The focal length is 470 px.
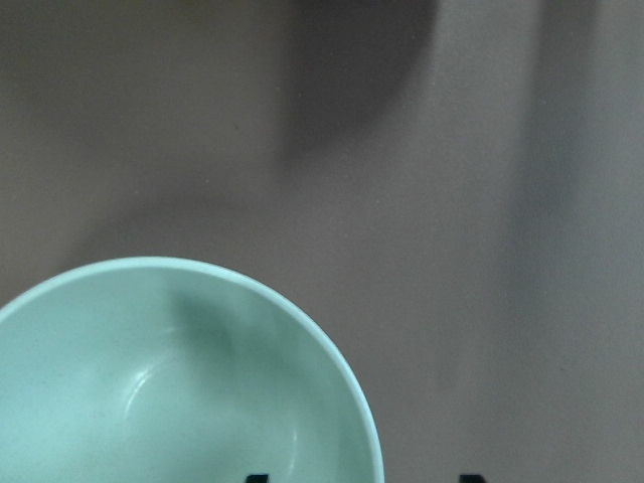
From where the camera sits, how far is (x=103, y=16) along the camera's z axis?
197 mm

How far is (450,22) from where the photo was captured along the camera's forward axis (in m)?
0.201

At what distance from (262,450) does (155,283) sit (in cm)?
8.1

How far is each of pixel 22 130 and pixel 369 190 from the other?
0.147m

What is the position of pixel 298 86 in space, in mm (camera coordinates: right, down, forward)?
(-11, -65, 198)

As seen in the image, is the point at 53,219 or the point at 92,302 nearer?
the point at 92,302

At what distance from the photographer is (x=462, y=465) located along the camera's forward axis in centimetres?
19.0

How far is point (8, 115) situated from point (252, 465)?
0.573ft

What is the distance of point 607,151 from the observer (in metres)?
0.200

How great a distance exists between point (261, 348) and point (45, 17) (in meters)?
0.166

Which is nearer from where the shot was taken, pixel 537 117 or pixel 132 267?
pixel 132 267

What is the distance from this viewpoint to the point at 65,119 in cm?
19.4

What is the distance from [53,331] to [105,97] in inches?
3.94

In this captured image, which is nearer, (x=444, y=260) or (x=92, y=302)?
(x=92, y=302)

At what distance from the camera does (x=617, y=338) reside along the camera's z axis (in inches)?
7.69

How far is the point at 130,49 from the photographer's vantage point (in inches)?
7.72

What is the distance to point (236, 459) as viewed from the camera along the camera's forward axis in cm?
18.3

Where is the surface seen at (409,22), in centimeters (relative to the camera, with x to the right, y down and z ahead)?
(3.7, -9.4, 20.1)

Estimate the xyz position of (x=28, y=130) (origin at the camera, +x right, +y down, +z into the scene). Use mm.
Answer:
(-123, -46, 193)

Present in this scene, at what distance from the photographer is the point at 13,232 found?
190 mm

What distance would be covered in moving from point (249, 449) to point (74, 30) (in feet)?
0.614
